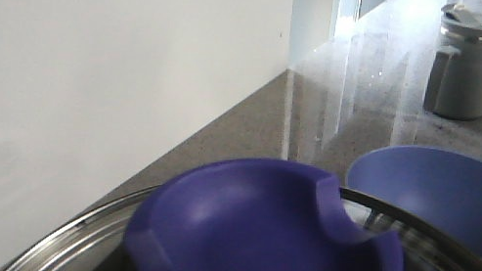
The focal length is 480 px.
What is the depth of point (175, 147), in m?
0.55
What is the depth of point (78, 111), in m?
0.40
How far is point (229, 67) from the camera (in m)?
0.61
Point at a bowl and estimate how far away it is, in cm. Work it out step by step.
Position in the image: (257, 270)
Edge pixels: (134, 262), (402, 262)
Apparent span = 402 - 134 = 268 px
Real span ≈ 5.7 cm
Depth = focal length × real span / apparent span = 480 × 5.7 / 268 = 10.2 cm
